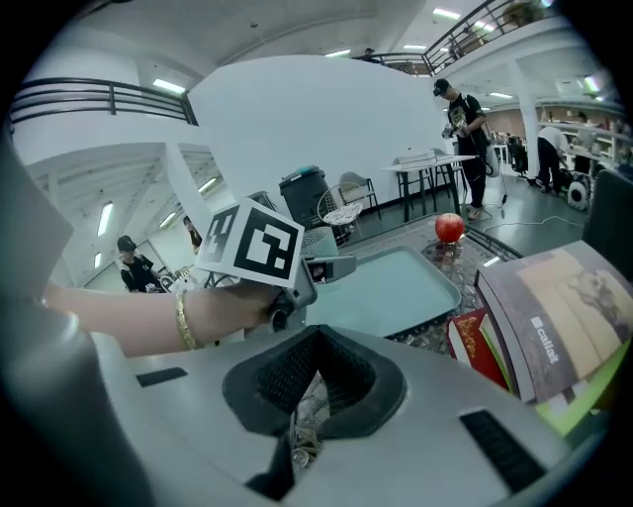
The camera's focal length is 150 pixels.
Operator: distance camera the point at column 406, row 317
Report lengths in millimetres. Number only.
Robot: 234
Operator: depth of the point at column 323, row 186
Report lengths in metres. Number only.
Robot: 1.73
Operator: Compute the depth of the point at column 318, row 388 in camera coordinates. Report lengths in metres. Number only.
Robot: 0.20
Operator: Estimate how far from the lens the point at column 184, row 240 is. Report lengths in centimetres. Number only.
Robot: 485
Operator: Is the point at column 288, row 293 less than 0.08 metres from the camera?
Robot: no
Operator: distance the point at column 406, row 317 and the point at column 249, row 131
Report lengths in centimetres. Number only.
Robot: 298
